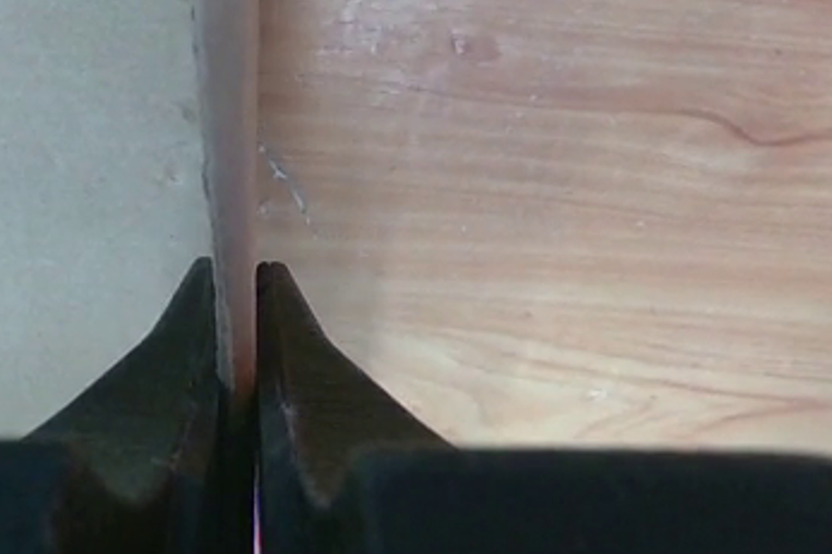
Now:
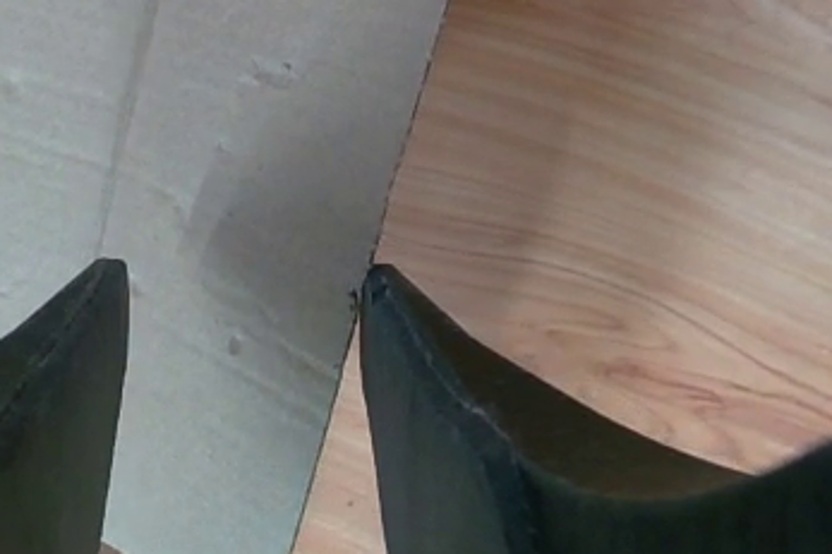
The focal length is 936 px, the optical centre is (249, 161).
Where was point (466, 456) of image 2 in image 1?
on the gripper
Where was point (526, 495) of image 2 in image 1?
on the gripper
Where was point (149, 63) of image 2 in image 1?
out of view
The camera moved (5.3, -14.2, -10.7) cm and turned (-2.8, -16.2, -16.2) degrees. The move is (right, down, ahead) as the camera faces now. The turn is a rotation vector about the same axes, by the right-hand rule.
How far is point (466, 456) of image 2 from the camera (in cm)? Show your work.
Same point in image 1: it moves with the camera, so can't triangulate
Depth by eye ≈ 7.8 cm
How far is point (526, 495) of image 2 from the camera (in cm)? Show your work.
Same point in image 1: it moves with the camera, so can't triangulate
Depth by eye ≈ 6.5 cm
